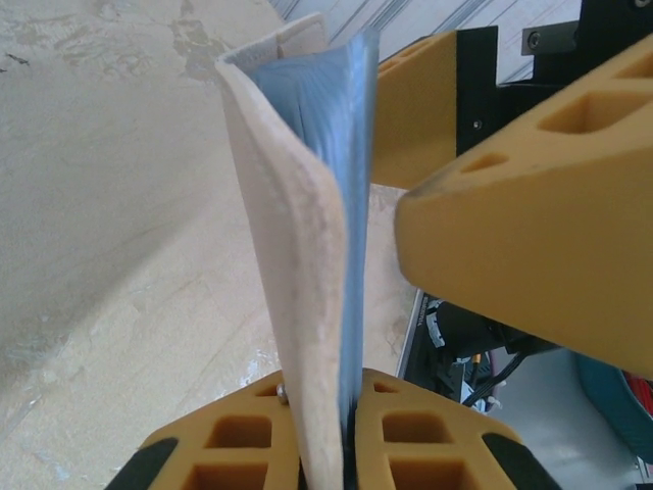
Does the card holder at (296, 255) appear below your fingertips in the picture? no
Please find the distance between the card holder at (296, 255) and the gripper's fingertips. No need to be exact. 5 centimetres
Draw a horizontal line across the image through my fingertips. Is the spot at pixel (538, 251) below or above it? above
